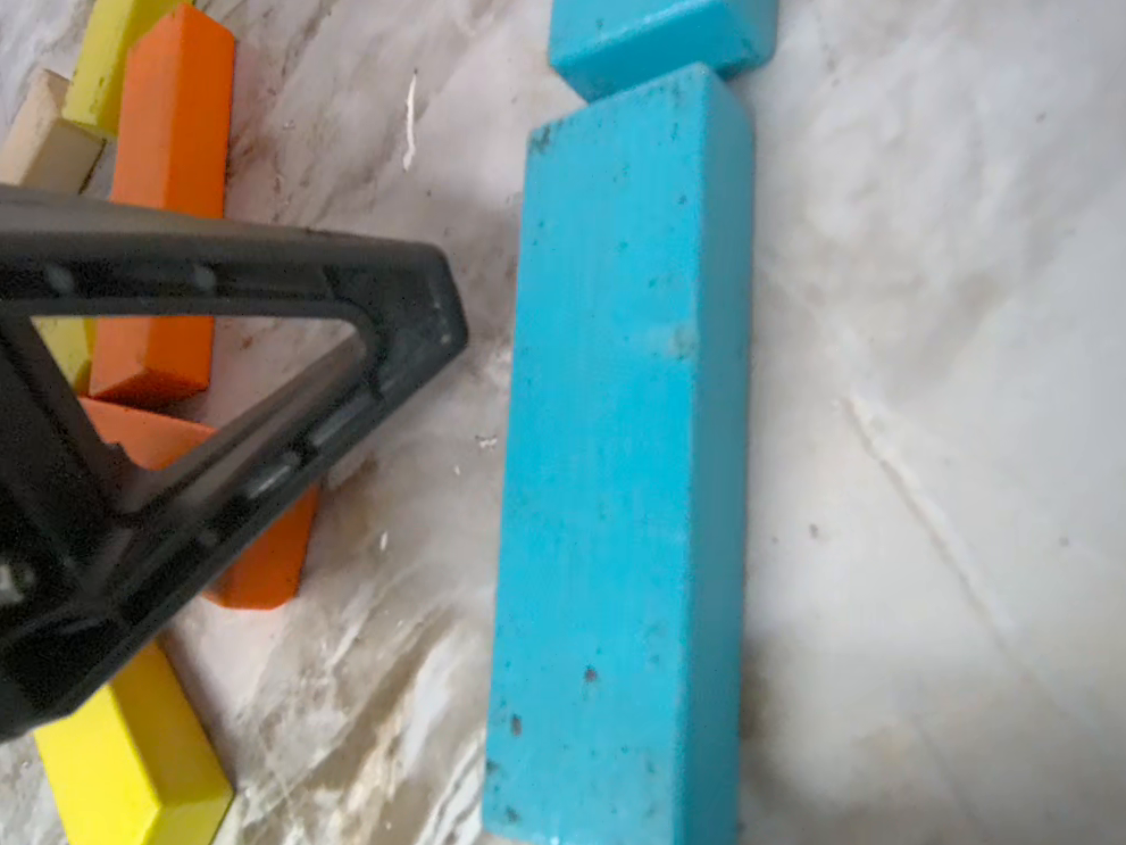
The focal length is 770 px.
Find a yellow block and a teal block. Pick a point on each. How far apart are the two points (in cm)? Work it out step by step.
Yellow block: pixel (135, 773), depth ≈ 14.2 cm
Teal block: pixel (620, 579), depth ≈ 8.8 cm
Difference in the image plane ≈ 9.9 cm
Depth difference = 14.2 − 8.8 = 5.4 cm
Distance = √(difference in the image plane² + depth difference²) = √(9.9² + 5.4²) = 11.3 cm
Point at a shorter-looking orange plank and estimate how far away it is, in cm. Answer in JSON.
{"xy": [257, 583], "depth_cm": 14.0}
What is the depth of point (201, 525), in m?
0.110
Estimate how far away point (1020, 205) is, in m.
0.085
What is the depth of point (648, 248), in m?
0.093
